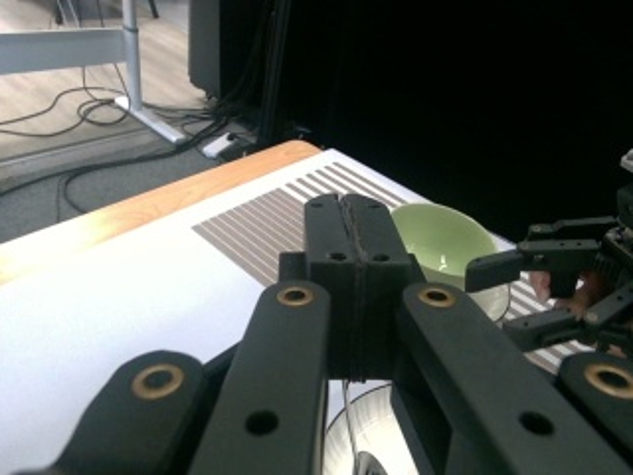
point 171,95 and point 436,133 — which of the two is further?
point 171,95

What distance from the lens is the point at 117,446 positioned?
4.8 cm

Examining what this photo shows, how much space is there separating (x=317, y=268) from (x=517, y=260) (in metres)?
0.242

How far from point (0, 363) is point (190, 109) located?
6.812 feet

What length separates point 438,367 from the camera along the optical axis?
6.3cm

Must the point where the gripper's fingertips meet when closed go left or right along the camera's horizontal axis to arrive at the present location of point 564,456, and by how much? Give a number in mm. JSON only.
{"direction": "right", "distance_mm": 18}

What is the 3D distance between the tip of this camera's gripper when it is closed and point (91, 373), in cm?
31.0

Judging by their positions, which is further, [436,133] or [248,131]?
[248,131]

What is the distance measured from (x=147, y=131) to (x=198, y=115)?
0.999 ft

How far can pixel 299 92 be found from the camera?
1.785 m

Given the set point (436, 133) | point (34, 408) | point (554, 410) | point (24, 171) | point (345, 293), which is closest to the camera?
point (554, 410)

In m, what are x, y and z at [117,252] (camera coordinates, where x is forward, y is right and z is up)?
(0.446, -0.208, -0.015)

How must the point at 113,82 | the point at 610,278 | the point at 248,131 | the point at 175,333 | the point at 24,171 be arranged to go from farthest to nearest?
1. the point at 113,82
2. the point at 248,131
3. the point at 24,171
4. the point at 175,333
5. the point at 610,278

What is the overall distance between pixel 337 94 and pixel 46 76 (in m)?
1.635

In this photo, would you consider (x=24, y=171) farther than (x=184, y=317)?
Yes

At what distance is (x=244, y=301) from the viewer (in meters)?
0.426

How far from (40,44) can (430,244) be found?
5.887 ft

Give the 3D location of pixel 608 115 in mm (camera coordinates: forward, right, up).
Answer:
(1038, 709, 296)

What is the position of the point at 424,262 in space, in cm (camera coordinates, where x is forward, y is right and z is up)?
(49.6, 12.4, -2.8)

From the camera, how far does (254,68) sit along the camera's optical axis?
1.815 meters

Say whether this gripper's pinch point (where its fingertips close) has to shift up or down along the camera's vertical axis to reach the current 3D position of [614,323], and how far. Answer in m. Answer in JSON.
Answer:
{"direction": "down", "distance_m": 0.041}

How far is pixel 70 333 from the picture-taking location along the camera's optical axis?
0.362 meters

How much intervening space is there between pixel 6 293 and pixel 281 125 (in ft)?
5.045

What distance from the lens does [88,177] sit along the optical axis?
1.616 m

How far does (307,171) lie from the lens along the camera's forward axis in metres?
0.650

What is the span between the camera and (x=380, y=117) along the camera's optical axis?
5.057 feet

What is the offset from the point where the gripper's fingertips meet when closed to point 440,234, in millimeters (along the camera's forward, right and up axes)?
(387, 135, 11)
